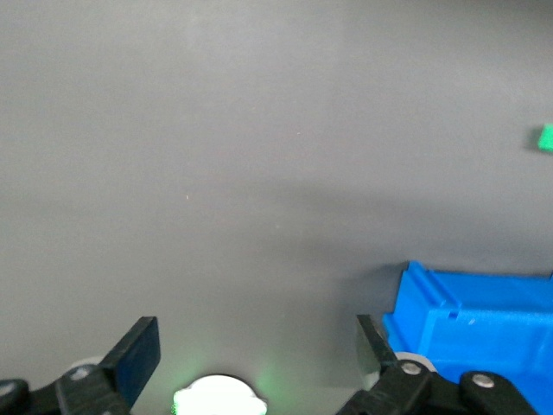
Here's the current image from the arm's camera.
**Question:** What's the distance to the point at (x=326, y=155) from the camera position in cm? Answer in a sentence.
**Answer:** I'd say 53.7 centimetres.

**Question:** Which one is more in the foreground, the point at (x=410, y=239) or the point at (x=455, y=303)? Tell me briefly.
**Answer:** the point at (x=455, y=303)

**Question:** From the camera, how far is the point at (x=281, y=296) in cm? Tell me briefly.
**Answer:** Somewhere near 61.9 centimetres.

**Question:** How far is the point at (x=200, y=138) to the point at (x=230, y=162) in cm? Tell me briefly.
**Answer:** Roughly 5.9 centimetres in a straight line.

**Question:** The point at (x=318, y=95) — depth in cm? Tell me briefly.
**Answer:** Roughly 50.8 centimetres from the viewpoint.

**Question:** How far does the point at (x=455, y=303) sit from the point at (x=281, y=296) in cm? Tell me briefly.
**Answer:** Just about 28.8 centimetres.

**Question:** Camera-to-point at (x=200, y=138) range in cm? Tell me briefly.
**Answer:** Roughly 52.7 centimetres.

